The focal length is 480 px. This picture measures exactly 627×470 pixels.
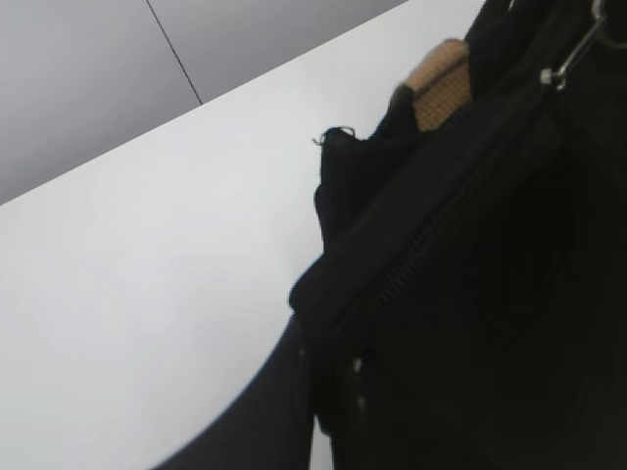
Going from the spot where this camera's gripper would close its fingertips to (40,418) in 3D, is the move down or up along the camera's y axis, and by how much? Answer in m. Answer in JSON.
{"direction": "down", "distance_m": 0.101}

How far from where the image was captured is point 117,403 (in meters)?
0.317

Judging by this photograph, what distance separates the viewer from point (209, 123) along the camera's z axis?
463mm

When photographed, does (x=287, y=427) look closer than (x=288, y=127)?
Yes

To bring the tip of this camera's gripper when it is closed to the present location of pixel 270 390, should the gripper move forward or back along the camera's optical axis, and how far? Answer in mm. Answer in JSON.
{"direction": "back", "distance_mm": 38}

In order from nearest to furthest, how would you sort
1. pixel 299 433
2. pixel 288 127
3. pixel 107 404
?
pixel 299 433
pixel 107 404
pixel 288 127

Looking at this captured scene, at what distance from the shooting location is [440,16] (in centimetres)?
46.3

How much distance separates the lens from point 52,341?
14.26 inches

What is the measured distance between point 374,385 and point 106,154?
46.2 centimetres

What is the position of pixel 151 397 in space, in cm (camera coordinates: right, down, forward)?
(-10.7, 11.3, 31.3)

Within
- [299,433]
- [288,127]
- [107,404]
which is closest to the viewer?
[299,433]

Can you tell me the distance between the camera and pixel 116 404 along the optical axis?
317 mm

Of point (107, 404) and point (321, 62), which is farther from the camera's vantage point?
point (321, 62)

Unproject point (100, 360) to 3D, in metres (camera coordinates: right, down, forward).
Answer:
(-0.152, 0.098, 0.340)

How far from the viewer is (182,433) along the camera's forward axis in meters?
0.293

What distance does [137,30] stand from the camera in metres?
0.508

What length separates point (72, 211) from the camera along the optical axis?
0.443 m

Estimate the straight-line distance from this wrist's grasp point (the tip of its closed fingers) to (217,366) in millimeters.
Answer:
212

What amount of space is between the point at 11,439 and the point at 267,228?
222mm

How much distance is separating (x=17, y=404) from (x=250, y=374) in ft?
0.571

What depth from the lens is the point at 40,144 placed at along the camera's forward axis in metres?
0.537

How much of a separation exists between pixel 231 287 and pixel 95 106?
32.0 centimetres

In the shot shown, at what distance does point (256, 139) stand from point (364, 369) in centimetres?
36.3

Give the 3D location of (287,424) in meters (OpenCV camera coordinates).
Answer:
(-0.004, 0.030, 0.072)

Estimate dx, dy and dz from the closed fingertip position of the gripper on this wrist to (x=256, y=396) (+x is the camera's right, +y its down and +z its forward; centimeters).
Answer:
(-1.2, -0.3, -3.8)

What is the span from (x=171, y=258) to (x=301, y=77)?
215 millimetres
